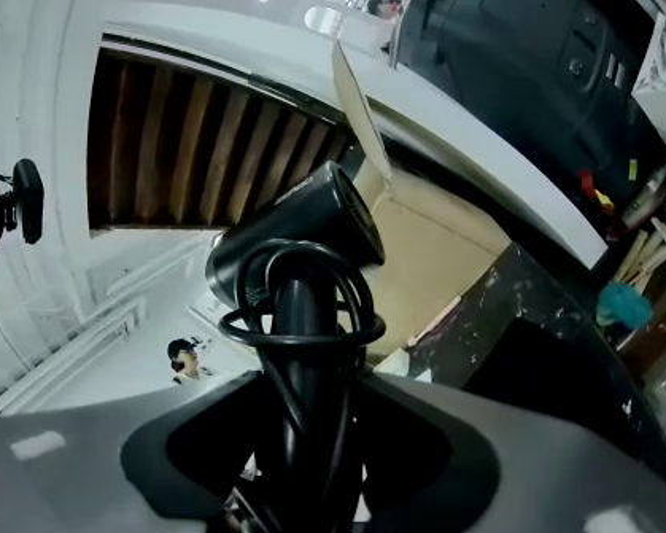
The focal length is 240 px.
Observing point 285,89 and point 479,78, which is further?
point 285,89

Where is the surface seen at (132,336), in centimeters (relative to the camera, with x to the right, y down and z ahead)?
(-215.9, 80.4, 207.6)

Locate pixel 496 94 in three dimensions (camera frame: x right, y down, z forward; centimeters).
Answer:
(50.6, -50.2, 55.8)

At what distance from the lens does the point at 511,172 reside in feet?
1.81

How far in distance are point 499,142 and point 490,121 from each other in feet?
0.66

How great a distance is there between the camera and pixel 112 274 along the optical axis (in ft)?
5.21

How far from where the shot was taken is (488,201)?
4.388ft

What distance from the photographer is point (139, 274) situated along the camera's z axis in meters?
1.89

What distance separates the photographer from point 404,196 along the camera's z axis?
1.414 ft

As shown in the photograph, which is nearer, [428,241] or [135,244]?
[428,241]

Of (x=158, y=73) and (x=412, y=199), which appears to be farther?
(x=158, y=73)

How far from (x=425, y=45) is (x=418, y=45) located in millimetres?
19

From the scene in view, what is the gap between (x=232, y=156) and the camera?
1695 millimetres

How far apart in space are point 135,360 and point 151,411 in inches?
113.23

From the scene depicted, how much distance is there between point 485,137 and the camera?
0.53m

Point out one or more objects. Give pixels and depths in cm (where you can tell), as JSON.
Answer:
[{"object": "cord coils", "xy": [310, 482]}, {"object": "barrel", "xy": [305, 215], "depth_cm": 11.3}]

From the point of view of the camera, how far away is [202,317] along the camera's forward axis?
2721 mm

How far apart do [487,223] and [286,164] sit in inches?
73.35
